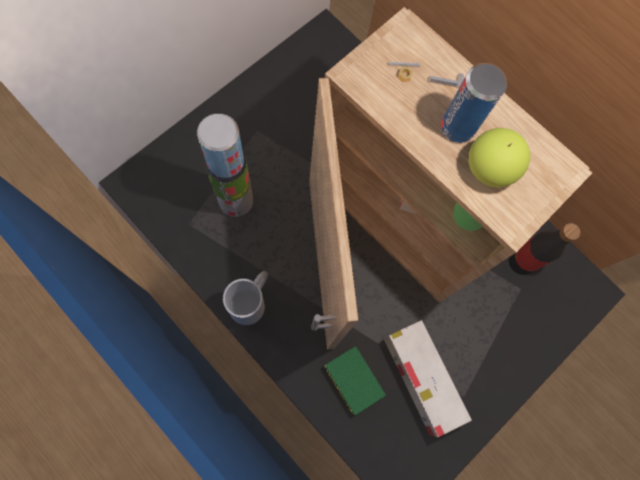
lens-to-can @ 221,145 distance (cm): 93
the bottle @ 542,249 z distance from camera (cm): 111
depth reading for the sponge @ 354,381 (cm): 115
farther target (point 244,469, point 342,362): point 342,362
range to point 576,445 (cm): 208
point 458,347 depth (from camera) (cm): 121
